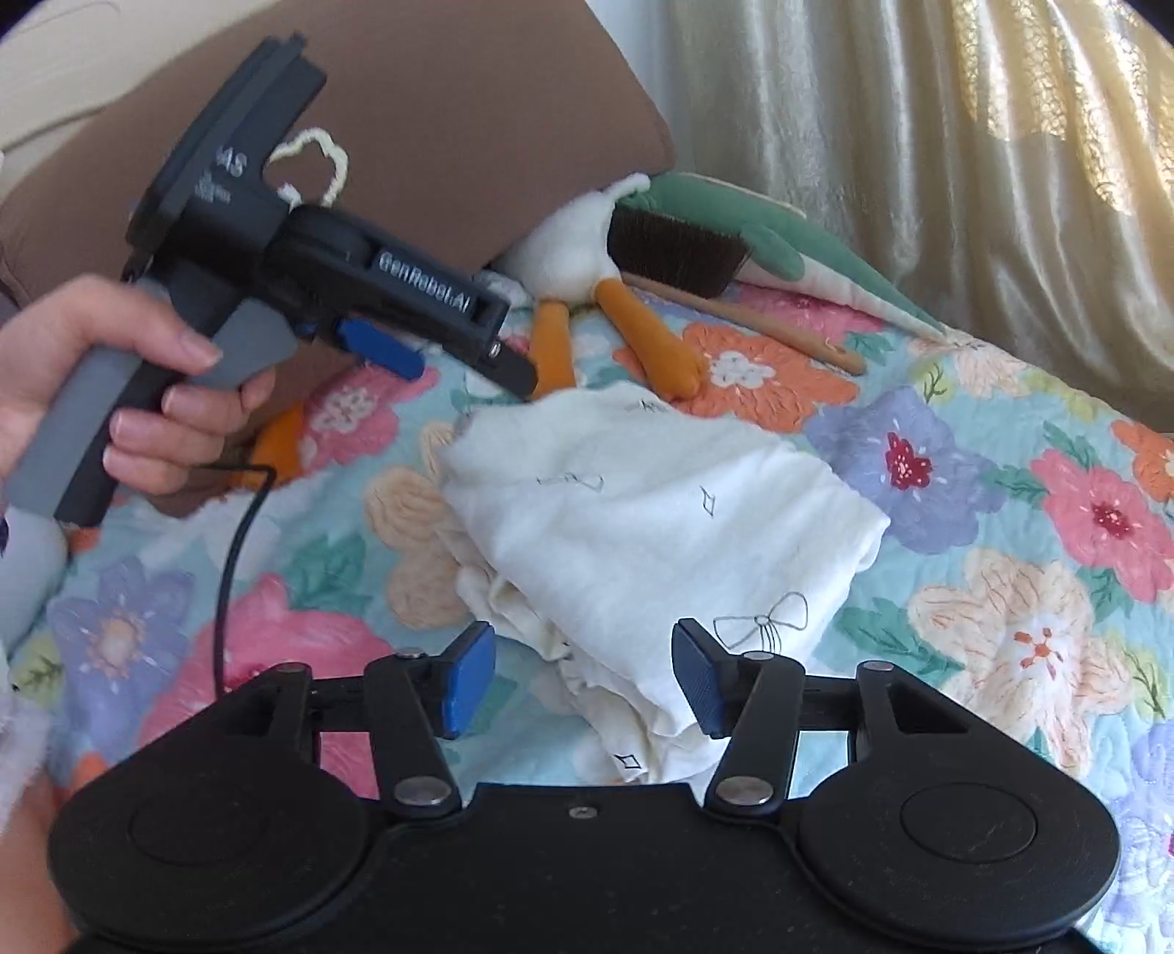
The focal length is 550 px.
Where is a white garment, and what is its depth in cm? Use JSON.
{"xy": [613, 514], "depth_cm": 22.8}
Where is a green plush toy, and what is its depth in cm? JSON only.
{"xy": [792, 253], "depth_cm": 44.6}
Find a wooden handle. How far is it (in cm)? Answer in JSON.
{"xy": [808, 343], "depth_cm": 43.4}
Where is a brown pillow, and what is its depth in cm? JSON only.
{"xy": [475, 117], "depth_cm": 36.6}
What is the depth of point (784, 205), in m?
0.48
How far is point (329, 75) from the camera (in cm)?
27.6
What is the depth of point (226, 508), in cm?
32.5
